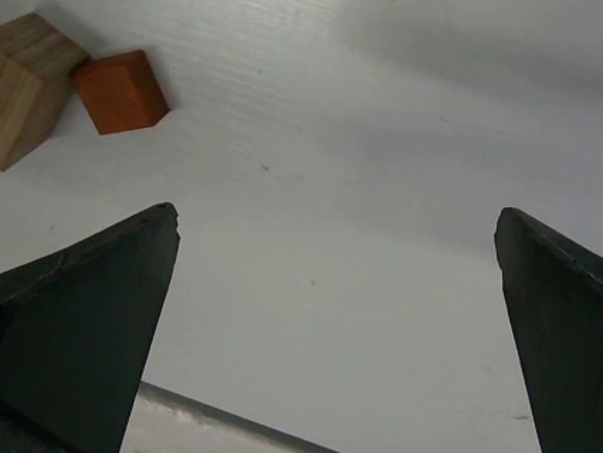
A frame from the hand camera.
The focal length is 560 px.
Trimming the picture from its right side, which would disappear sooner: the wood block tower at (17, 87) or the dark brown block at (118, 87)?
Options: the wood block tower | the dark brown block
the dark brown block
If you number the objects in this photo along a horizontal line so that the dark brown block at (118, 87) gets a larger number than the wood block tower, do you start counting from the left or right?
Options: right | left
left
